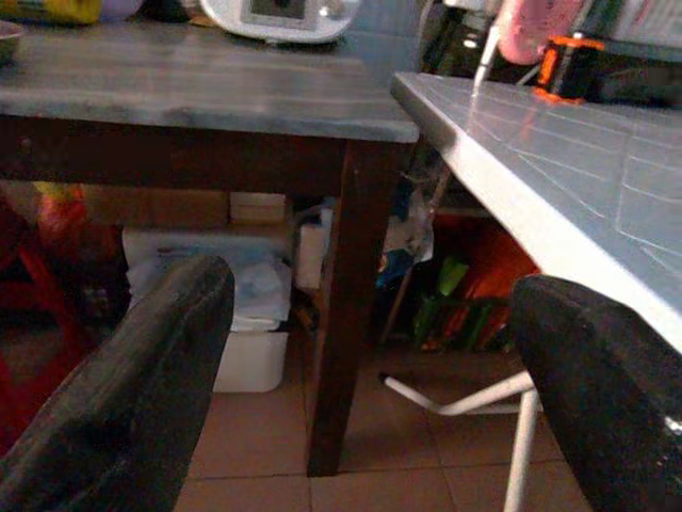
### Estimate the camera's range to the surface at (499, 136). Answer in inches. Tell me briefly.
The estimated depth of the surface at (499, 136) from the camera is 17.9 inches.

### If you measured from the camera, how much farther would the surface at (273, 355) be than the surface at (274, 150) (inches)? Tell me briefly.
Measured from the camera, the surface at (273, 355) sits behind the surface at (274, 150) by 18.3 inches.

### What's the depth to the surface at (396, 416) (inches)? Tell me briefly.
The estimated depth of the surface at (396, 416) from the camera is 38.6 inches.

